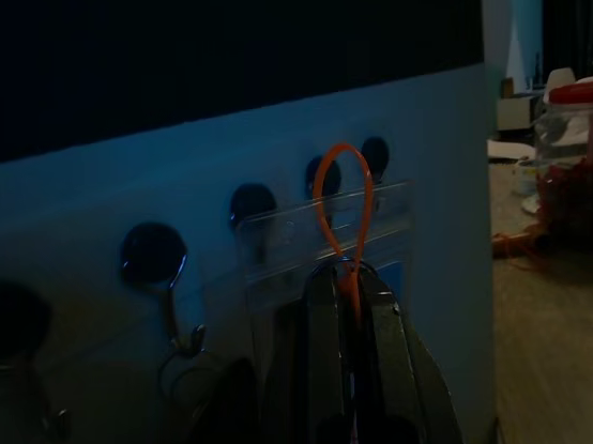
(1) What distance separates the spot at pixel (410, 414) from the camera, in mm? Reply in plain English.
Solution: The distance between the lens and the spot at pixel (410, 414) is 65 millimeters.
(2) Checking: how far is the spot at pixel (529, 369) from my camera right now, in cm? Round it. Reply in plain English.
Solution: The camera sees the spot at pixel (529, 369) at a depth of 43 centimeters.
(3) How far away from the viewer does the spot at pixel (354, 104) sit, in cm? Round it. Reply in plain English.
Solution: The spot at pixel (354, 104) lies at roughly 21 centimeters from the camera.
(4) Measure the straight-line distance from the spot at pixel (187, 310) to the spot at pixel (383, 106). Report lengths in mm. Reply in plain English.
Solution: The Euclidean distance from the spot at pixel (187, 310) to the spot at pixel (383, 106) measures 144 millimeters.
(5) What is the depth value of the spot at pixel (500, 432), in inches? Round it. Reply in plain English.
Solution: From the lens, the spot at pixel (500, 432) is about 15 inches away.
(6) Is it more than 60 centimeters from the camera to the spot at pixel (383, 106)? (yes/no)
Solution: No
